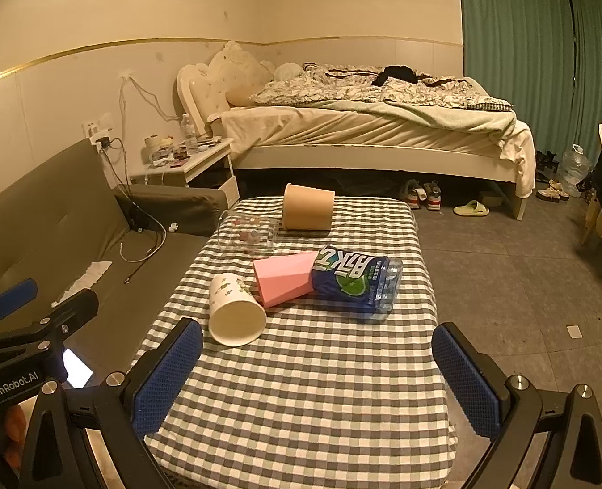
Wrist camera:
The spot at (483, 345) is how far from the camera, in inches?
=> 30in
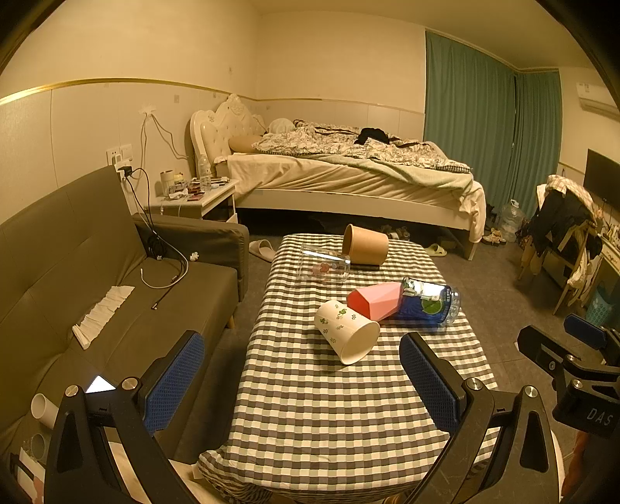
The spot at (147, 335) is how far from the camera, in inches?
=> 23in
